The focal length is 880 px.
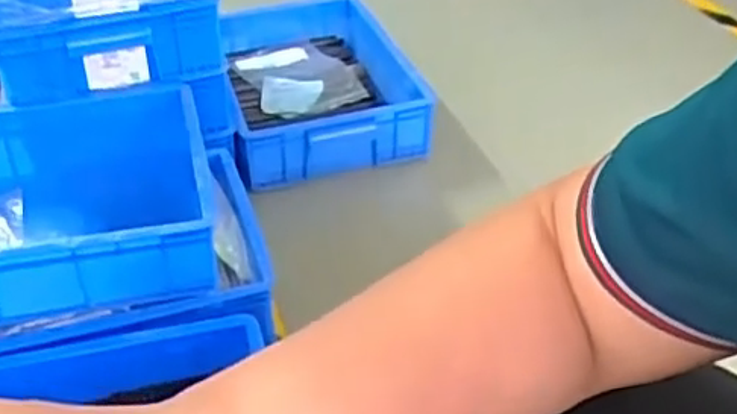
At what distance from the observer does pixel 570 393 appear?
39.4cm

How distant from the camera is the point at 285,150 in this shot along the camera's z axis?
1.285 meters

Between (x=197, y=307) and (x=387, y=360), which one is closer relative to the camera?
(x=387, y=360)

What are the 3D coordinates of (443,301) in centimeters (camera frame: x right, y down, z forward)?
(3.0, 3.8, 35.9)

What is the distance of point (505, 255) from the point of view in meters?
0.377

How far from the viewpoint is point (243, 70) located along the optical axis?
1527 millimetres

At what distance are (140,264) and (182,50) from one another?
0.348m

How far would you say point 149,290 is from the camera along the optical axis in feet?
3.217

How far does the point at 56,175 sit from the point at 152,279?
0.271m

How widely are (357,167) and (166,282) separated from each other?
1.388 feet

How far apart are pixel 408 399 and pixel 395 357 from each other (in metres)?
0.017

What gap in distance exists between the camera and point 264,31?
5.190ft

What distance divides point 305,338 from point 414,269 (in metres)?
0.064

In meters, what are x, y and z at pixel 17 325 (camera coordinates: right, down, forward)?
(-0.391, 0.131, 0.953)

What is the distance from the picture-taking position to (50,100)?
1146mm

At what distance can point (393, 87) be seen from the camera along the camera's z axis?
1.425m

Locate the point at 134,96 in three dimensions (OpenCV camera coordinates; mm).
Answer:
(-316, -149, 1161)

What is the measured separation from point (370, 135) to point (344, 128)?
0.040 m

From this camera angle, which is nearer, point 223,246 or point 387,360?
point 387,360

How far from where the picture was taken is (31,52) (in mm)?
1111
